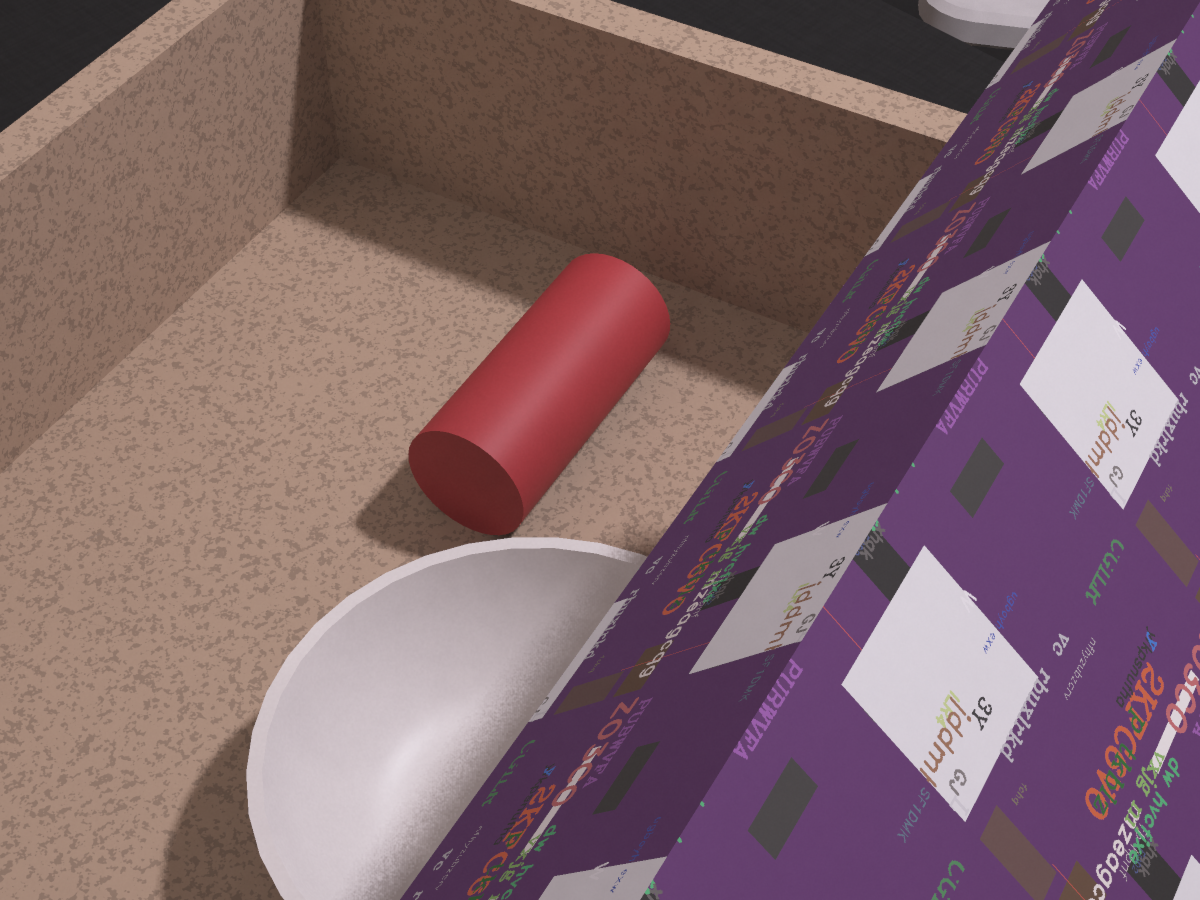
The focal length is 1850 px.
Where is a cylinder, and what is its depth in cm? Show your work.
Location: (540, 394)
Opposite edges: (441, 510), (645, 277)
Size in pixels = √((645 - 441)² + (510 - 277)²) = 310 px
Actual size ≈ 7.6 cm
Depth = focal length · actual size / size in pixels = 1850 · 7.6 / 310 = 45.4 cm
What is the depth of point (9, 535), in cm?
43.3
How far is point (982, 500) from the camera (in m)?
0.214
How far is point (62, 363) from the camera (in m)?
0.452
